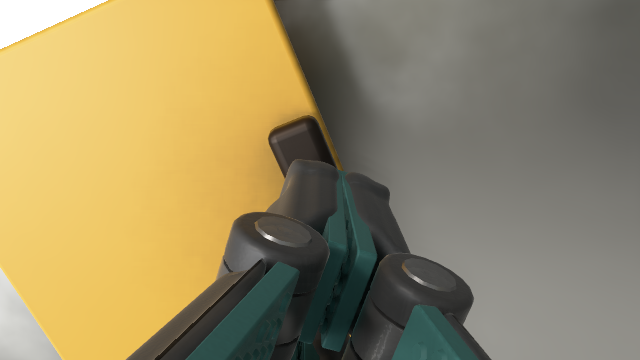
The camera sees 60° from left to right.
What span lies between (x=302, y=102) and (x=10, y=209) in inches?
3.47

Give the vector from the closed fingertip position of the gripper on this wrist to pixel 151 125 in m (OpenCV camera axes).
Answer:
(-0.043, -0.040, 0.020)

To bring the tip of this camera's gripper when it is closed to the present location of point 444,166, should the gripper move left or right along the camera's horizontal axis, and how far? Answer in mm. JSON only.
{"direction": "right", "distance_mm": 42}

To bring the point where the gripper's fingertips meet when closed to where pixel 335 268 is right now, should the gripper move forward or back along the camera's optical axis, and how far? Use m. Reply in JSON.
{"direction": "back", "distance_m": 0.035}

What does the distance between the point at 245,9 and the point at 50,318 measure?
11.0cm

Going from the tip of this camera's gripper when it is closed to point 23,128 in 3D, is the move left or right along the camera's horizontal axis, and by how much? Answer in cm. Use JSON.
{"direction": "left", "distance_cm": 7.7}

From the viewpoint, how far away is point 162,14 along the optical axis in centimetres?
13.8

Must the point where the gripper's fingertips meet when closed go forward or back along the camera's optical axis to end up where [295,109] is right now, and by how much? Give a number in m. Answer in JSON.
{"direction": "forward", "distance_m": 0.019}

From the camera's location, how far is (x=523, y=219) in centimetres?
18.3

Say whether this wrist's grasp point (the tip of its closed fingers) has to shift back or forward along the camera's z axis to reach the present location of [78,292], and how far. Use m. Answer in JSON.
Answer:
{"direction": "forward", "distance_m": 0.037}

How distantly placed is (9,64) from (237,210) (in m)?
0.07

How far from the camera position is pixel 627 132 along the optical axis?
0.17m

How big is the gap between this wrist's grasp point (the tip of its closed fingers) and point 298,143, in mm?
37

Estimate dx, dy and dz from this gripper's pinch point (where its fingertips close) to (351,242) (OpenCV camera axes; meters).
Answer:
(0.008, -0.014, -0.029)

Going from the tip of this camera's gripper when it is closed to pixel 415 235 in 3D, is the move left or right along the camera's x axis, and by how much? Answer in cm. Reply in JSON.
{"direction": "right", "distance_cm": 3.5}

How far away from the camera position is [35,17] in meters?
0.16

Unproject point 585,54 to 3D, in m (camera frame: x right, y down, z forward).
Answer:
(0.080, -0.038, 0.165)

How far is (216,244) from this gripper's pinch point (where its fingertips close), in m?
0.04

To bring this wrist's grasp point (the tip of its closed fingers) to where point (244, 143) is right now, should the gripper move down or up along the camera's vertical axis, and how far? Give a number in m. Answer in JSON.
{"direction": "up", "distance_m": 0.035}

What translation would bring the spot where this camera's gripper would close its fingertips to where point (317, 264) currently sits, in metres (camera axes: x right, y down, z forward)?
(0.002, -0.012, -0.045)
